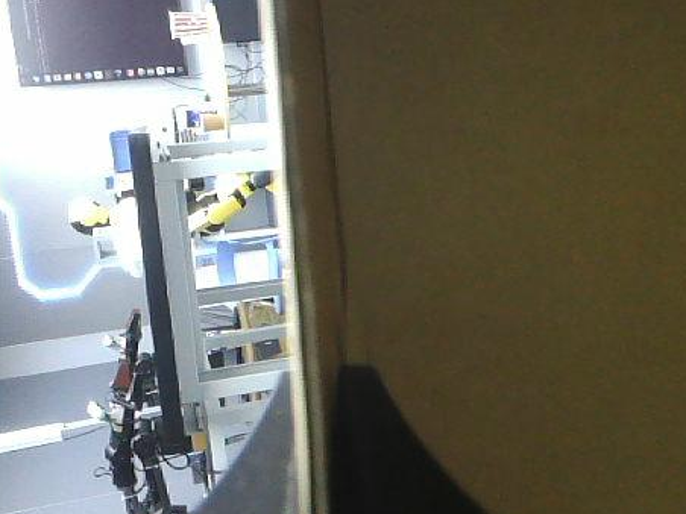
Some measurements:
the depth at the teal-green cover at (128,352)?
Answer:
I can't spot any teal-green cover.
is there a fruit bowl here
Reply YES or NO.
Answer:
NO
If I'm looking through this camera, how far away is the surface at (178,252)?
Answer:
Roughly 1.79 meters.
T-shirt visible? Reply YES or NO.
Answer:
NO
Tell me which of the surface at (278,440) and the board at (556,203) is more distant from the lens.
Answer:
The board at (556,203) is further.
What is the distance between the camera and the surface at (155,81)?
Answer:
It's 5.08 meters away.
